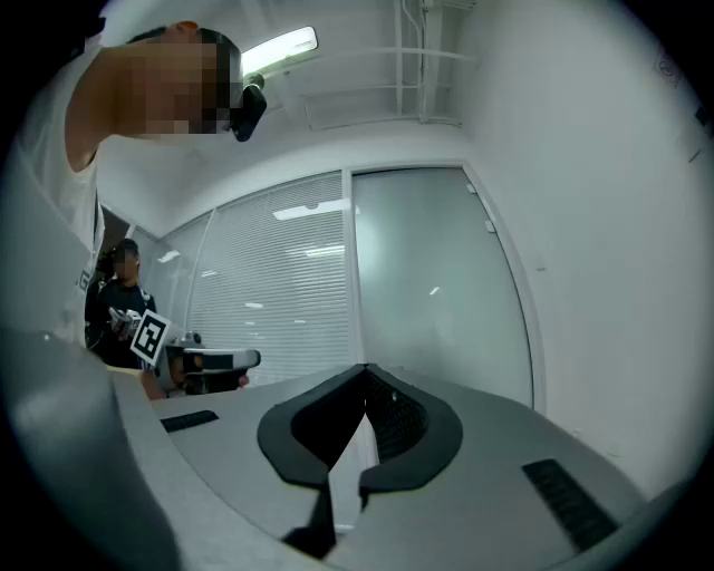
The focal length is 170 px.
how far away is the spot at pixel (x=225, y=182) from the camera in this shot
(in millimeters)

It's 1283 millimeters away.

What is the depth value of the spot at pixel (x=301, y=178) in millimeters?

About 1098 millimeters from the camera.

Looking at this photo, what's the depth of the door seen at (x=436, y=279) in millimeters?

810 millimeters, roughly.

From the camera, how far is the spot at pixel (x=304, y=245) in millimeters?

I'd say 908 millimeters.

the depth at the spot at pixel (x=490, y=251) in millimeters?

Looks like 813 millimeters.

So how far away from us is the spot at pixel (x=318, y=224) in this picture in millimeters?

944 millimeters from the camera.

